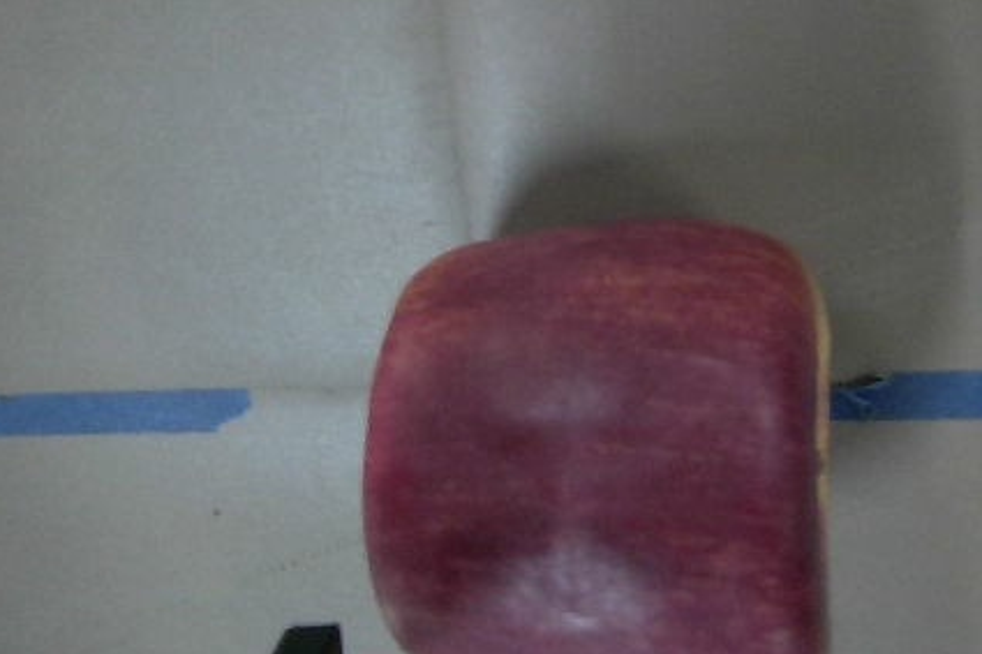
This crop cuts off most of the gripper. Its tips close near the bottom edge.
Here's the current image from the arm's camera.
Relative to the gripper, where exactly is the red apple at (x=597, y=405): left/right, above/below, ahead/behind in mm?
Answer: 10 mm left; 40 mm up; 16 mm back.
